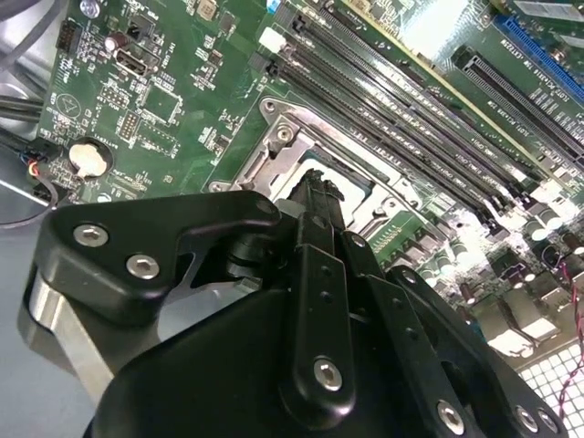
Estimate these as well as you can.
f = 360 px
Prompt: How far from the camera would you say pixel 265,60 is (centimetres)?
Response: Roughly 14.6 centimetres.

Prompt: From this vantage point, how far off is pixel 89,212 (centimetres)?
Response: Roughly 7.5 centimetres.

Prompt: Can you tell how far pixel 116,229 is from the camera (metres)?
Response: Roughly 0.075 metres.

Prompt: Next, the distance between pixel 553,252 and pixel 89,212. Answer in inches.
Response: Roughly 8.8 inches.

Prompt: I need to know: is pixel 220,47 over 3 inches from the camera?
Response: Yes.

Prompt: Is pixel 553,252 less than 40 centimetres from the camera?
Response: Yes.

